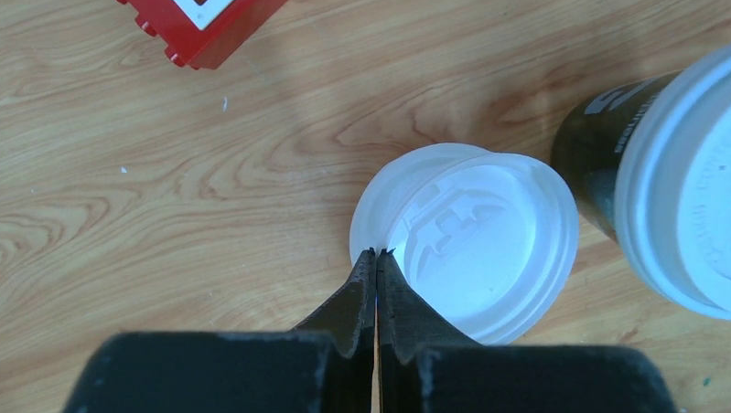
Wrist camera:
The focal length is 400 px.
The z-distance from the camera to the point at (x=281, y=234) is 0.216 m.
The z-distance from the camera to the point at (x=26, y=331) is 0.232 m.
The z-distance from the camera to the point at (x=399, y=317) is 0.085 m.
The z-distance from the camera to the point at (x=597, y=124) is 0.152 m.
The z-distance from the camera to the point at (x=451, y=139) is 0.203 m.
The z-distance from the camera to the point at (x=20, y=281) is 0.225 m.
